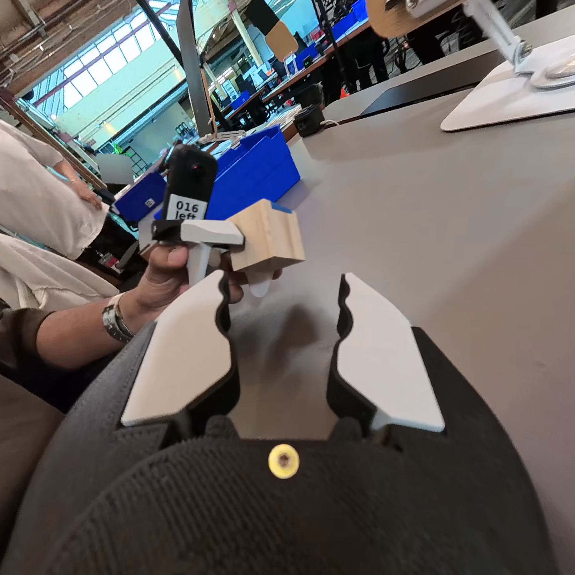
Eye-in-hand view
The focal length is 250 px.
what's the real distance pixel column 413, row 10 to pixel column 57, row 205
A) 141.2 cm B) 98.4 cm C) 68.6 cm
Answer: A)
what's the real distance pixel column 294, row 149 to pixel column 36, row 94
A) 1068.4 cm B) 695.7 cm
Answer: B)
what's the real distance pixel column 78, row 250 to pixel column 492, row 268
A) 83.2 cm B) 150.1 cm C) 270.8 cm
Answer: B)
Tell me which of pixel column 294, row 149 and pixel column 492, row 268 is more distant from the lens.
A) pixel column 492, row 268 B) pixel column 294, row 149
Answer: B)
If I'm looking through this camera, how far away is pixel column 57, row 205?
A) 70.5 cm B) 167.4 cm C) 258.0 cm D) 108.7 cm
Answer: D)
